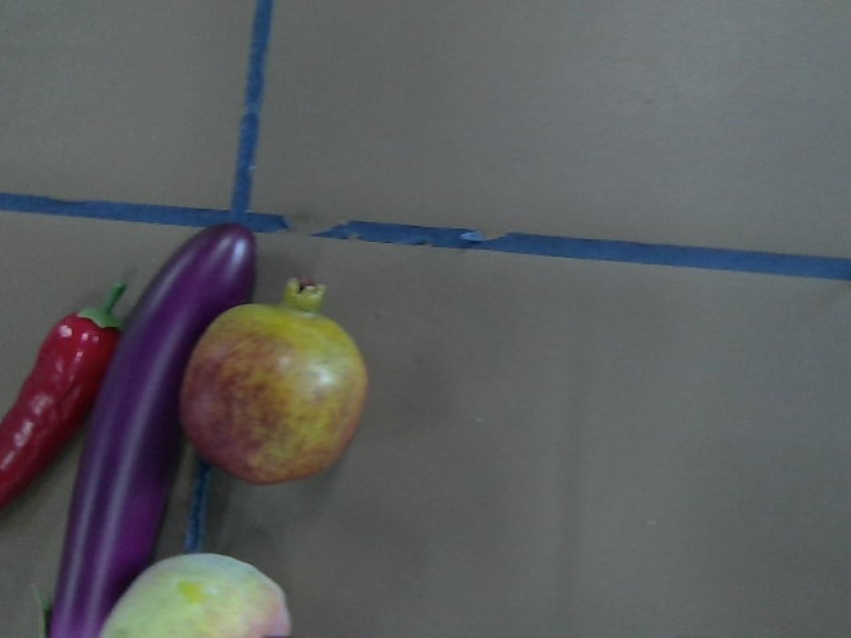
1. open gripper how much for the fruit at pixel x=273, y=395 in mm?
77
